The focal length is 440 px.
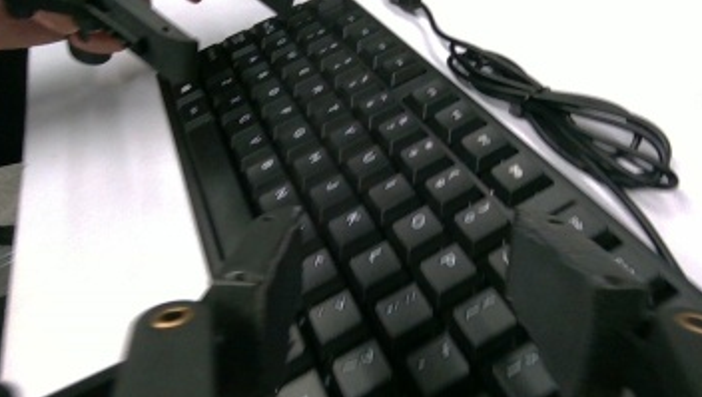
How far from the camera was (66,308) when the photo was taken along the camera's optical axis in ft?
0.611

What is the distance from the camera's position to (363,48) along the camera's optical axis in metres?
0.224

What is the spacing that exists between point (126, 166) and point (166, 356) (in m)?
0.211

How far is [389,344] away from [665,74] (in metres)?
0.182

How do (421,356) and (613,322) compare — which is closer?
(613,322)

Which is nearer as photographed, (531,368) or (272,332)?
(272,332)

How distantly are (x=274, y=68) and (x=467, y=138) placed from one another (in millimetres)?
124

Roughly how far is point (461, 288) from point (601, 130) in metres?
0.102

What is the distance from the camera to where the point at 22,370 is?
0.172 metres

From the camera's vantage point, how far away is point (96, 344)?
17.1 cm

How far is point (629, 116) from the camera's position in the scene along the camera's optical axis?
16.8 centimetres

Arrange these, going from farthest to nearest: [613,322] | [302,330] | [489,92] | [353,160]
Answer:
[489,92]
[353,160]
[302,330]
[613,322]

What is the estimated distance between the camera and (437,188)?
0.510ft

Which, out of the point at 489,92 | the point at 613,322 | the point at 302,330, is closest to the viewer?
the point at 613,322

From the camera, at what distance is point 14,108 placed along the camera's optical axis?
43.81 inches

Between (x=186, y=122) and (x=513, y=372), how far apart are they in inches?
7.42

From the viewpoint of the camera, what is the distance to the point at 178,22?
33.5 centimetres

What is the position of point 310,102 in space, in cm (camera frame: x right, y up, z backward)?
(-1.9, 4.5, -20.7)

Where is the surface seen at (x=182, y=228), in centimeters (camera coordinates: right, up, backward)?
(-7.7, -1.4, -20.0)

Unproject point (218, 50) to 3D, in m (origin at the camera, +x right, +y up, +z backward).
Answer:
(-0.079, 0.088, -0.260)

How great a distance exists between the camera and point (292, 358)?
131mm

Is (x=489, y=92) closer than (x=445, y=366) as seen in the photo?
No
